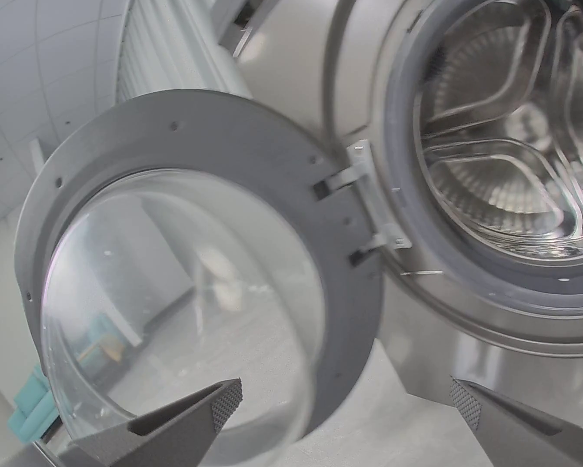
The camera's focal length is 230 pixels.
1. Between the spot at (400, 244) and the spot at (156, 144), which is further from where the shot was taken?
The spot at (400, 244).
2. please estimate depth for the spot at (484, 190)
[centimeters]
34.6 centimetres.
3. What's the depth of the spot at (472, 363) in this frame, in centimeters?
22.3 centimetres.
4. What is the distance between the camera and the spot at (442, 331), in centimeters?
24.4 centimetres.
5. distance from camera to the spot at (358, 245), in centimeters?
22.3 centimetres.
